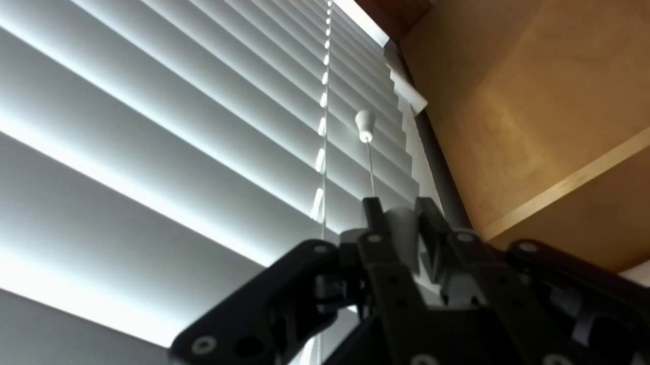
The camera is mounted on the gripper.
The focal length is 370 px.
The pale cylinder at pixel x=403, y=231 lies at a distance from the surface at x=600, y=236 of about 20.9 in.
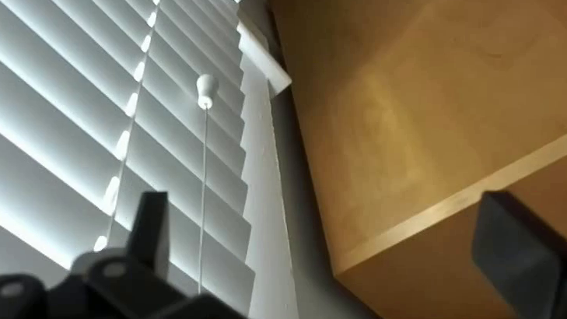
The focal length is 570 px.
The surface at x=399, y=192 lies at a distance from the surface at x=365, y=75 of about 9.2 in.
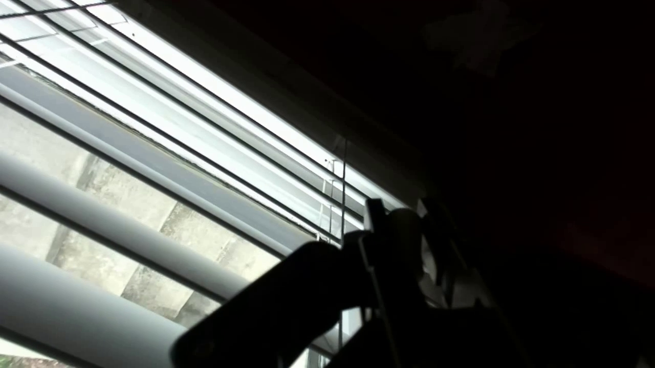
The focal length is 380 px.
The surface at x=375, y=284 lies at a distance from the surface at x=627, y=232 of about 18.9 in.
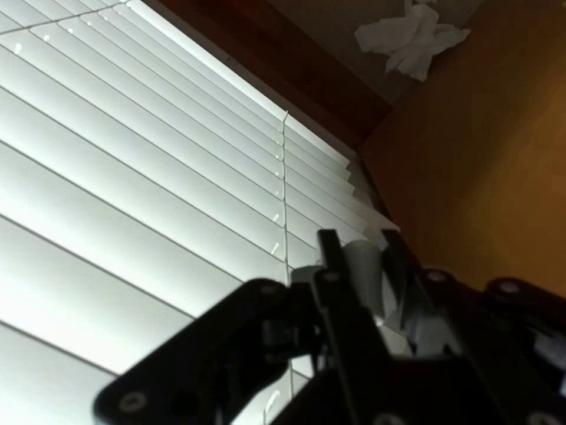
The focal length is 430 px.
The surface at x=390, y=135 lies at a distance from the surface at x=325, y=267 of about 37.6 in.
